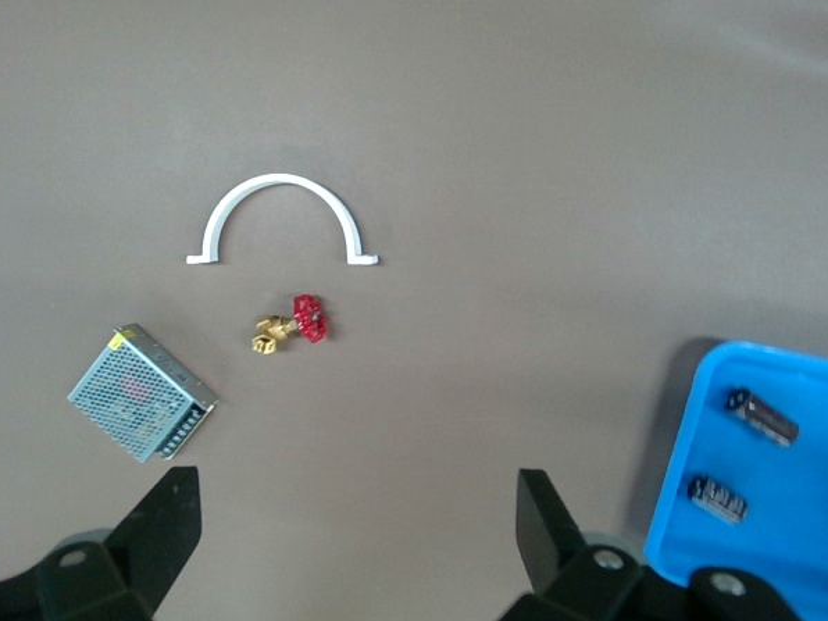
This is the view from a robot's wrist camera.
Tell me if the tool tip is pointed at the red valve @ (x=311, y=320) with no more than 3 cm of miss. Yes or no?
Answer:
no
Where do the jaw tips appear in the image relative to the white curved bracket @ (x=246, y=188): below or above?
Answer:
below
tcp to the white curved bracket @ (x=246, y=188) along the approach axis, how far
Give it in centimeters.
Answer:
40.0 cm
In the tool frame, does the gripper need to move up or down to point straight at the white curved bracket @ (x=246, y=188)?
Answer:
up
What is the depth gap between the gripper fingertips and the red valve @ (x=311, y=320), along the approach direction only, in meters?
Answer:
0.379 m
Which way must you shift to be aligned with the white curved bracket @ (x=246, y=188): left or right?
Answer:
left
